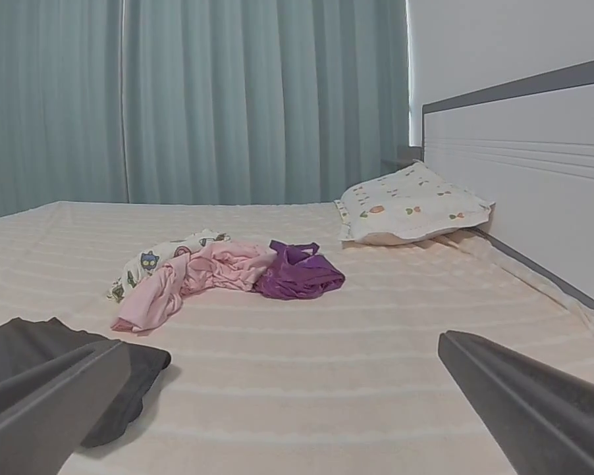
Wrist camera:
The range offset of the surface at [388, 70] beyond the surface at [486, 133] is 79.8 centimetres.
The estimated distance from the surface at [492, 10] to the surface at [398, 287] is 83.2 centimetres.
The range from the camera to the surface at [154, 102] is 181.0 centimetres.
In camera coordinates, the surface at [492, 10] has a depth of 78.6 centimetres.
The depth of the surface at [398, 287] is 73.0 centimetres.
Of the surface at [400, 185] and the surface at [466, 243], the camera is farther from the surface at [400, 185].
